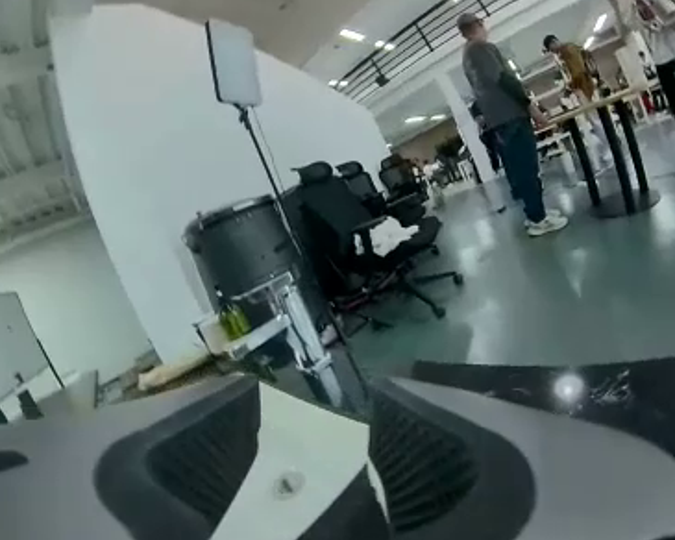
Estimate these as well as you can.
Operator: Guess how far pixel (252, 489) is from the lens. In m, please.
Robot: Roughly 0.440 m.
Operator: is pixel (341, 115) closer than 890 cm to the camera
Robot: Yep
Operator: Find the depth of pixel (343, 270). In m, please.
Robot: The camera is 1.959 m from pixel (343, 270).
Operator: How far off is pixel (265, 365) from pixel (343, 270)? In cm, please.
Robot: Looks like 140.4 cm.
